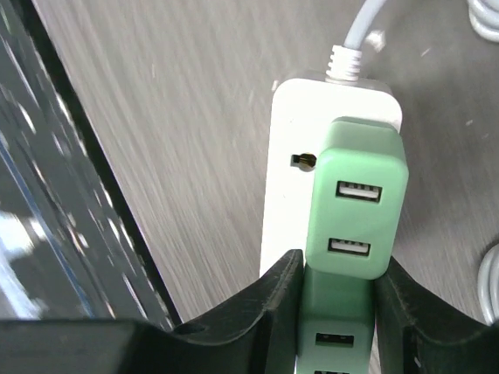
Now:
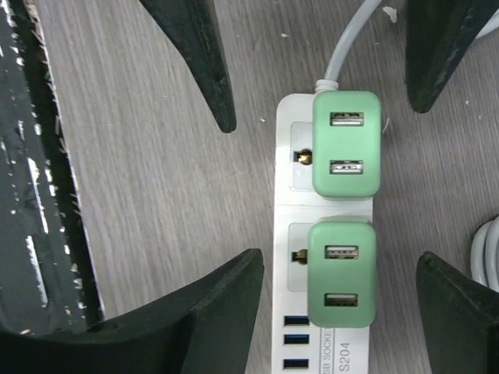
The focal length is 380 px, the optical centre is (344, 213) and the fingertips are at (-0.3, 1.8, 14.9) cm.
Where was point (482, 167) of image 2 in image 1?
[490, 188]
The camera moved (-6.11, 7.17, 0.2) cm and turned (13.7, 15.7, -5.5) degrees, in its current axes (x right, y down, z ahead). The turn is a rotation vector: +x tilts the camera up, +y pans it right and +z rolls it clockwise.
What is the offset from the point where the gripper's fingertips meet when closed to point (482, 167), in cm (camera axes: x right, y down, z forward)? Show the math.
Same point in image 1: (490, 188)
Lens distortion: small
Corrected for the turn = (490, 188) rotated by (-13.7, -15.7, 5.5) degrees = (378, 287)
Disparity in y = 287 − 167 = 120 px
Pixels from centre = 287 − 213 = 74 px
Depth = (focal length × move down − pixels from centre × move ahead) ÷ disparity = (380 × 7.17 − 74 × 0.2) ÷ 120 = (2724.6 − 14.8) ÷ 120 = 2709.8 ÷ 120 = 22.6 cm
Right of the camera = (x − centre x) × depth ÷ focal length = (482 − 344) × 22.6 ÷ 380 = 8.2 cm
Down from the camera = (y − centre y) × depth ÷ focal length = (167 − 213) × 22.6 ÷ 380 = -2.7 cm
From the fingertips = (right, down, depth) − fingertips = (8.2, -2.7, 22.6) − (-0.3, 1.8, 14.9) = (8.5, -4.5, 7.7) cm
Is that point where the fingertips would close? no
